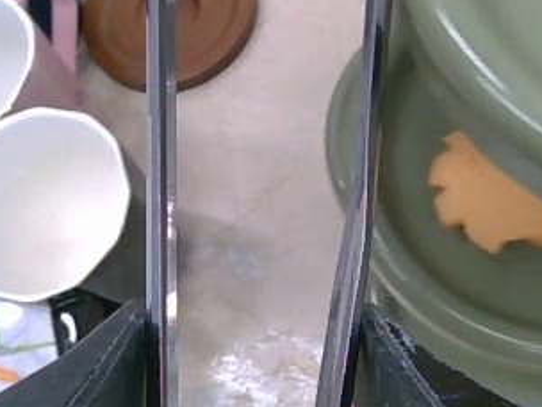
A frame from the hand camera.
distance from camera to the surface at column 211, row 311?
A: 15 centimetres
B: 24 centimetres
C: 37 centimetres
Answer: C
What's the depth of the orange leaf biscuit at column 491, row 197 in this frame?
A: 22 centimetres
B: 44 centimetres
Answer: A
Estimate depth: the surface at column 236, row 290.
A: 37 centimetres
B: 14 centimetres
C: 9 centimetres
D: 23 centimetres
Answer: A
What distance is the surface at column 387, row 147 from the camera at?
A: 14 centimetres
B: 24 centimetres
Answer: B
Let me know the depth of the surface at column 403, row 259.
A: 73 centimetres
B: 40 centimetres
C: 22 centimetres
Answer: C
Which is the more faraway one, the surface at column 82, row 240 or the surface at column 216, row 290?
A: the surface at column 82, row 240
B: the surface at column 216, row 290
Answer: B
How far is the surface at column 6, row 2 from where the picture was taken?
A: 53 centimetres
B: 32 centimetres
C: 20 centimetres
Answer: B
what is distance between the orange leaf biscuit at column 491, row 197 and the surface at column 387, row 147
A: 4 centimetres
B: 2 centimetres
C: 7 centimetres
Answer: A
